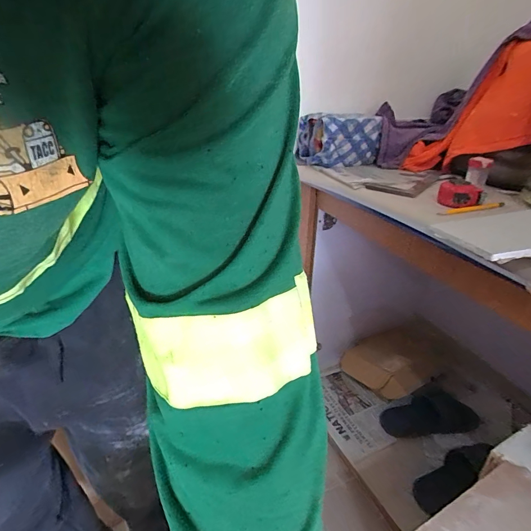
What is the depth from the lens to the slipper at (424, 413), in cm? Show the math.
Edge pixels: (379, 423), (475, 413)
True size across the view ≈ 28.6 cm
Apparent size = √((475 - 379)² + (423 - 413)²) = 97 px
Focal length ≈ 350 px
Depth = focal length × true size / apparent size = 350 × 28.6 / 97 = 103.2 cm
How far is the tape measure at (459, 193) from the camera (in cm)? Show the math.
Edge pixels: (437, 192), (481, 197)
True size across the view ≈ 8.2 cm
Apparent size = √((481 - 437)² + (197 - 192)²) = 44 px
Depth = focal length × true size / apparent size = 350 × 8.2 / 44 = 65.2 cm
